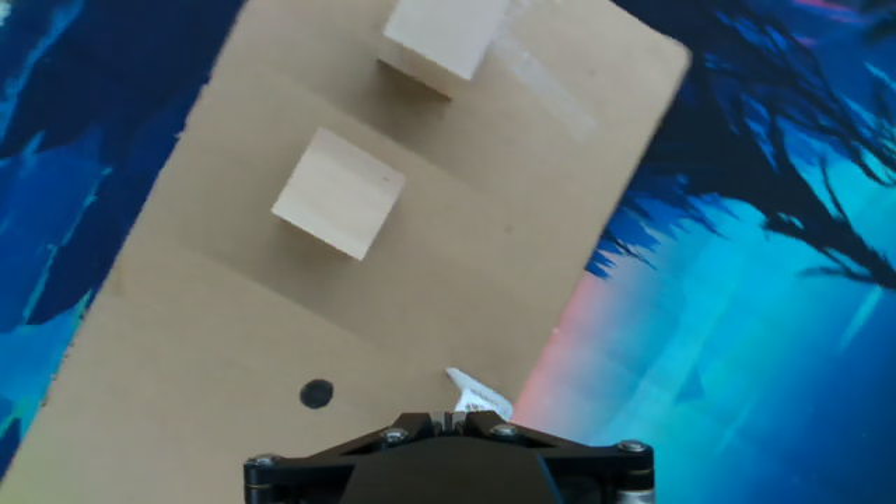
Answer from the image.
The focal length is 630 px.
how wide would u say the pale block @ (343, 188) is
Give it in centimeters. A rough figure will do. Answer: 6 cm.
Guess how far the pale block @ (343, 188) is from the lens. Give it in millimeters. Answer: 378 mm.
